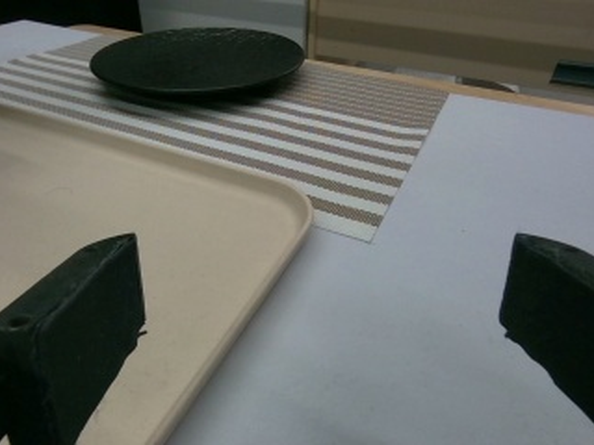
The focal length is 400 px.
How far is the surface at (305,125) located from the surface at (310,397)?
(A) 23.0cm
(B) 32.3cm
(A) 23.0cm
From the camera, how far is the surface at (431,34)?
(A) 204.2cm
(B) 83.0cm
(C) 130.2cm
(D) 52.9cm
(C) 130.2cm
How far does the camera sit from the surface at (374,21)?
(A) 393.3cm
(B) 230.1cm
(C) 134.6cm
(C) 134.6cm
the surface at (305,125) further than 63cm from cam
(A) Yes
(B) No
(B) No
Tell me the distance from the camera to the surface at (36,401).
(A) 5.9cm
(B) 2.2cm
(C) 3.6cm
(A) 5.9cm
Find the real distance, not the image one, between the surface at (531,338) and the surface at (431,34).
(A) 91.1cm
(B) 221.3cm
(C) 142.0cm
(C) 142.0cm
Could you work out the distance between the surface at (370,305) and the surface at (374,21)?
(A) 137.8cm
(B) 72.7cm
(A) 137.8cm
